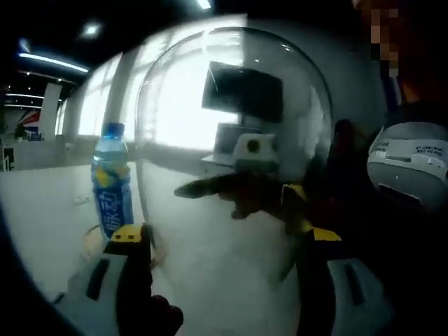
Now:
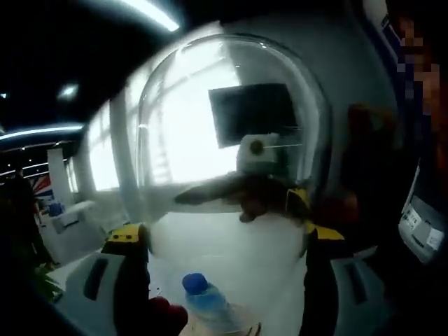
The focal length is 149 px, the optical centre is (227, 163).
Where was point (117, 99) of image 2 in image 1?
[129, 53]
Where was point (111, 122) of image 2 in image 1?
[116, 73]
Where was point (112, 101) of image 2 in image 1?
[124, 55]
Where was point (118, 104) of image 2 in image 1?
[128, 58]
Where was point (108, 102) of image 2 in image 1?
[120, 54]
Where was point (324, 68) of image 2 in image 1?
[324, 80]
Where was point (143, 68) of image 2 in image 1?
[163, 34]
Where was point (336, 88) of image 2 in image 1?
[329, 100]
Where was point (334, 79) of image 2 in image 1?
[331, 92]
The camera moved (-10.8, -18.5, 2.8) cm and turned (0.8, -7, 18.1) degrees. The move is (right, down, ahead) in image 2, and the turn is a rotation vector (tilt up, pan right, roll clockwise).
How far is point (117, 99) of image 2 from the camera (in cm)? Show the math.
In image 1: (129, 53)
Lens distortion: too large to triangulate
Estimated depth ≈ 184.8 cm
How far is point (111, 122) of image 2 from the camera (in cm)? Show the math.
In image 1: (116, 73)
Lens distortion: too large to triangulate
Estimated depth ≈ 196.1 cm
